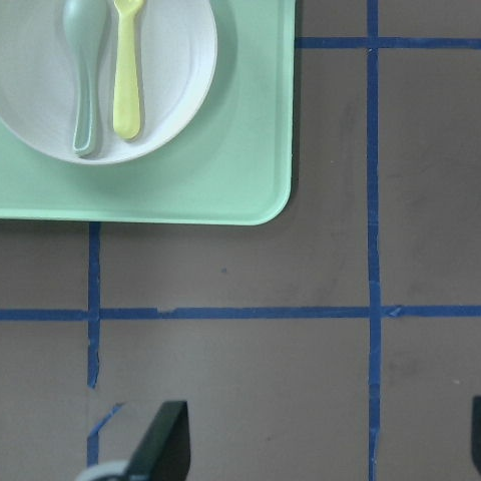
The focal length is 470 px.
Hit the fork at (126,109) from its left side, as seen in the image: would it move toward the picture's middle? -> yes
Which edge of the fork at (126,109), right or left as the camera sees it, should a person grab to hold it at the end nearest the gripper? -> right
